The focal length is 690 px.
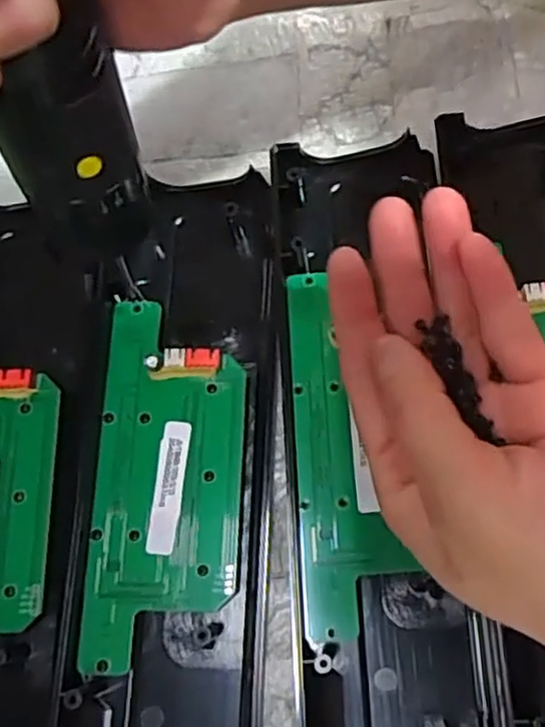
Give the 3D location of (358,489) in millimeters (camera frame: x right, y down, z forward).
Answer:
(32, 47, 252)

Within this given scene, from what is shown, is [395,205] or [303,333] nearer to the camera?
[395,205]

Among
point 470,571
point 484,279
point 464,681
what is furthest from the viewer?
point 464,681

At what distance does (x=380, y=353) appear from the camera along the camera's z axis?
0.649ft

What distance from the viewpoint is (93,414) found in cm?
27.2

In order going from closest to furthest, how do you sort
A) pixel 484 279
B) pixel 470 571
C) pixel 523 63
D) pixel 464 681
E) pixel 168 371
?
pixel 470 571 < pixel 484 279 < pixel 464 681 < pixel 168 371 < pixel 523 63

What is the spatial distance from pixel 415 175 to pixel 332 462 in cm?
12.8

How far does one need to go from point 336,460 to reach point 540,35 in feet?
0.713

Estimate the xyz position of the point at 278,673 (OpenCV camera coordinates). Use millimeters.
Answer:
(2, 112, 245)

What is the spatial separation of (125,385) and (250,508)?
68 millimetres

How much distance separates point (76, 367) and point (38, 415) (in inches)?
0.93

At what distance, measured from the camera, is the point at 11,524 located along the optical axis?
0.261 metres

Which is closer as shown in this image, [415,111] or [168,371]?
[168,371]

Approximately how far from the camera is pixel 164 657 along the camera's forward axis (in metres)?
0.248

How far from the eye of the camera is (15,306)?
0.294 meters

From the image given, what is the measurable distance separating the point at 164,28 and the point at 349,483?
6.26 inches

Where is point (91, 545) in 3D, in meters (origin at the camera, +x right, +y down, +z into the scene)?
(-0.066, 0.067, 0.256)

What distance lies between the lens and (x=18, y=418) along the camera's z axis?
273 mm

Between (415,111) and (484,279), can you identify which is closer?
(484,279)

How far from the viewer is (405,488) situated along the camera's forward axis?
0.623 feet

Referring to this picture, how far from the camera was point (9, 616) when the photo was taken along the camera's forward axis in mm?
251

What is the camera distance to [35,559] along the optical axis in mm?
256

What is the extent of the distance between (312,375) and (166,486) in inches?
2.71
